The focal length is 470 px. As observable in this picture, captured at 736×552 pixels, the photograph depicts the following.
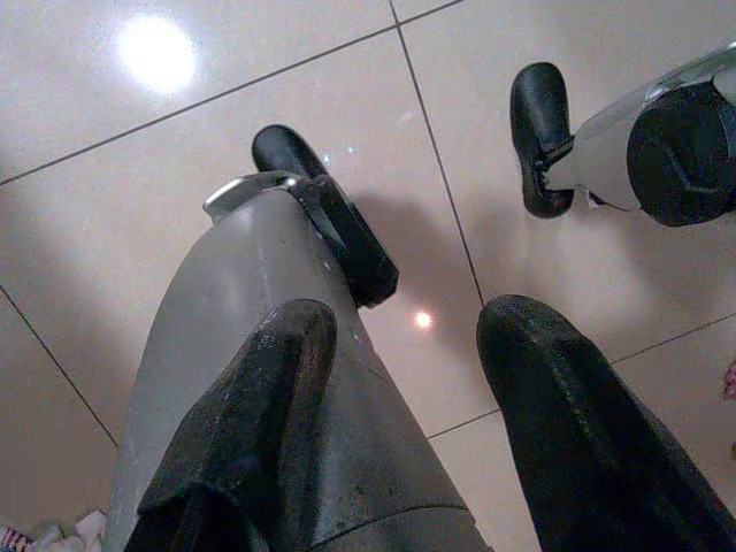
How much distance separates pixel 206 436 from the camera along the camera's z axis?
0.063m

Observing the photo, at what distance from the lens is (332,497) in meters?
0.087

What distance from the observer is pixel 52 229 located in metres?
0.569

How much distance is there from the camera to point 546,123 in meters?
0.559

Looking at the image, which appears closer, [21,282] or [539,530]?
[539,530]

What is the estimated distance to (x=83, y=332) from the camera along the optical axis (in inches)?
23.97

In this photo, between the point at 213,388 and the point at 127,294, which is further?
the point at 127,294

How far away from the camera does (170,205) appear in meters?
0.581

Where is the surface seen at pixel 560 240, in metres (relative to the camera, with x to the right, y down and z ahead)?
(0.260, -0.047, 0.645)

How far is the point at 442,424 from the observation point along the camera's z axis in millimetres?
724

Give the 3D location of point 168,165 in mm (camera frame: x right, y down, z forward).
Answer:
(-247, -134, 568)

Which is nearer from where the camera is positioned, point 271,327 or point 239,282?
point 271,327

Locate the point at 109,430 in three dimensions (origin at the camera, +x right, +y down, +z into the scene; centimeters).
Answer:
(-37.1, 22.0, 66.0)

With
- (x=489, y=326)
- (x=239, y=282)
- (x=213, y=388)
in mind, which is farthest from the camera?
(x=239, y=282)

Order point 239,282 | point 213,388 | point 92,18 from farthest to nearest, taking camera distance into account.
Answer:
point 92,18 > point 239,282 > point 213,388

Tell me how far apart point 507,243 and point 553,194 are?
9.0 cm

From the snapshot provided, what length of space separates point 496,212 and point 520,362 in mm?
563

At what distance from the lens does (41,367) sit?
611 millimetres

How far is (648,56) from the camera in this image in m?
0.585

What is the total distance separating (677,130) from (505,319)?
0.256 meters

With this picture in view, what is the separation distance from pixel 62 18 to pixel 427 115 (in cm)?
42.2

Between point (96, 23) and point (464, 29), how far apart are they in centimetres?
41.7

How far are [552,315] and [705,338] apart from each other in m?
0.790
